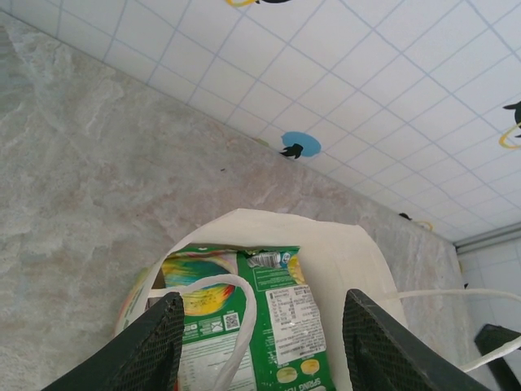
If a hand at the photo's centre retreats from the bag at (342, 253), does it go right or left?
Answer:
left
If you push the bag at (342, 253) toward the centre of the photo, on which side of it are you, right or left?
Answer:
right
